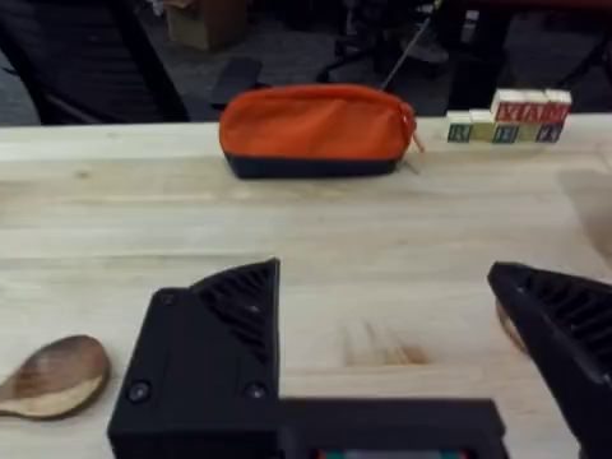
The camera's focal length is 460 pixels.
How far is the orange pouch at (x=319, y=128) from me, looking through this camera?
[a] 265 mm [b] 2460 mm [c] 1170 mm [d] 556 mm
d
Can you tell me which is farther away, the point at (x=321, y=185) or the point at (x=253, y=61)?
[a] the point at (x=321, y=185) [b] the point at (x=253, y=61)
b
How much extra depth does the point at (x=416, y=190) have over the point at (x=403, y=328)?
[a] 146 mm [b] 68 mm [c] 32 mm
a
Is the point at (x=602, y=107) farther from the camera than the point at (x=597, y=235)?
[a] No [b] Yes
b
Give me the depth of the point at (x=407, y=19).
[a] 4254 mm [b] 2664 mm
b
